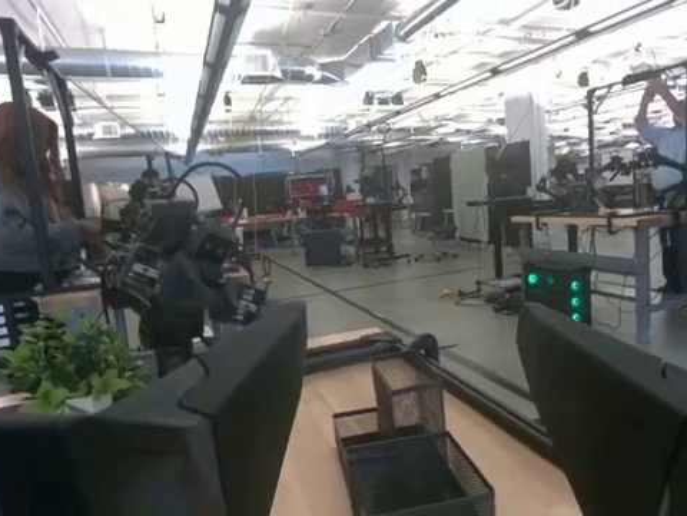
> Which is farther out, the surface at (29,152) or the surface at (76,49)?
the surface at (76,49)
> Work out whether the surface at (513,122) or the surface at (651,321) is the more distant one.
the surface at (513,122)
> Give the depth of the surface at (410,432) relative to the camera. In meters, please.
0.46 m
> Need depth of the surface at (203,297) from the camera. In meters, please.
0.57 m
> Find the depth of the surface at (587,128). In meters, please.
3.40 m
